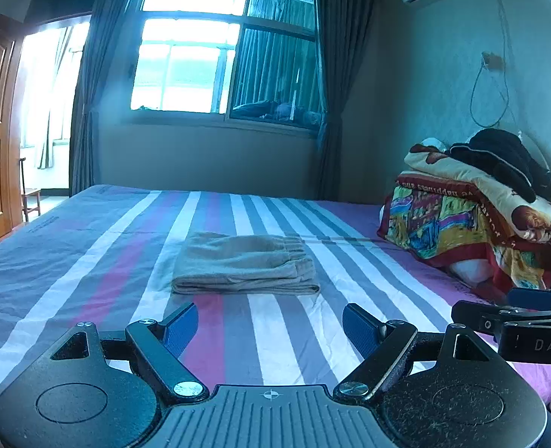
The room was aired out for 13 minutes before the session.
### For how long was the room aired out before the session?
13 minutes

### Judging from the image, how far is the spot @ column 245, row 264 from the striped bed sheet @ column 83, row 266? Answer in a sentence.
The real-world distance between the spot @ column 245, row 264 and the striped bed sheet @ column 83, row 266 is approximately 36.5 centimetres.

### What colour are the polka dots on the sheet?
No polka dots; it has stripes

### If I'm looking through this camera, how far away is the striped bed sheet @ column 83, row 266? Answer in a sentence.
In camera coordinates, the striped bed sheet @ column 83, row 266 has a depth of 49.3 centimetres.

### what is distance of the spot @ column 245, row 264 to the camera
Answer in a sentence.
The camera sees the spot @ column 245, row 264 at a depth of 58.0 centimetres.

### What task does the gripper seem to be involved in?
It seems to be handling or folding a soft fabric item on a bed.

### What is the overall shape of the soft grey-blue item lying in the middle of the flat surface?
Roughly rectangular

